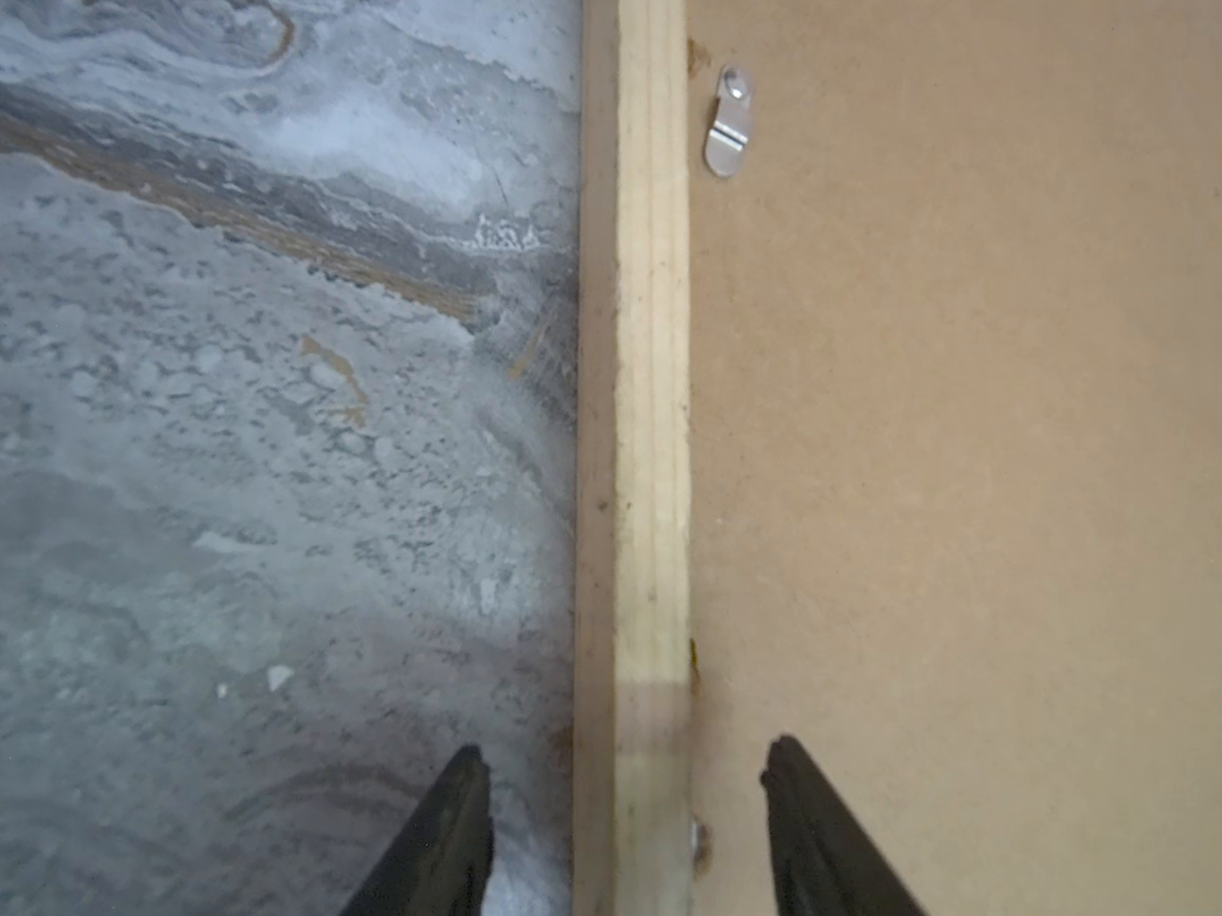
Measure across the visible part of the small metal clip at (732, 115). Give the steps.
Physical size ≈ 2.5 cm
Opposite edges: (720, 176), (742, 69)
Size in pixels = √((742 − 720)² + (176 − 69)²) = 109 px
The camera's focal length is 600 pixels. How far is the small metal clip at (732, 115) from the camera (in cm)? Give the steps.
Distance from the camera = focal length × physical size / size in pixels = 600 × 2.5 / 109 = 13.8 cm
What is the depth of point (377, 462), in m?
0.10
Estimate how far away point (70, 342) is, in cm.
9.0
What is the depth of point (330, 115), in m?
0.11
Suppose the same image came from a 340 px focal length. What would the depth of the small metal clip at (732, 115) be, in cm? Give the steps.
Distance from the camera = focal length × physical size / size in pixels = 340 × 2.5 / 109 = 7.8 cm
